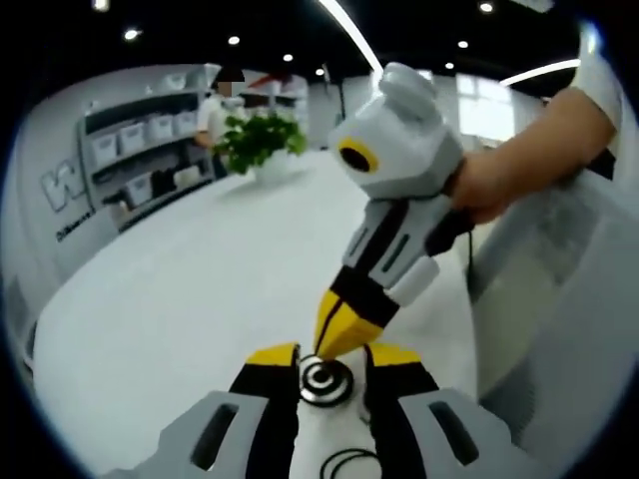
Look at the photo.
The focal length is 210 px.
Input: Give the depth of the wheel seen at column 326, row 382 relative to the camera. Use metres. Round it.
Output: 0.13 metres
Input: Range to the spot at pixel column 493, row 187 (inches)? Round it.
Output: 4 inches
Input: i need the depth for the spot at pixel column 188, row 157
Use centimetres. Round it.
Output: 214 centimetres
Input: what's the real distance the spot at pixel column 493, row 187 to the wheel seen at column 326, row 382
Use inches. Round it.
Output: 7 inches
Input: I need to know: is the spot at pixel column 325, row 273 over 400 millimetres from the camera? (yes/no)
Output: no
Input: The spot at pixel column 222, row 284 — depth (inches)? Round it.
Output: 11 inches
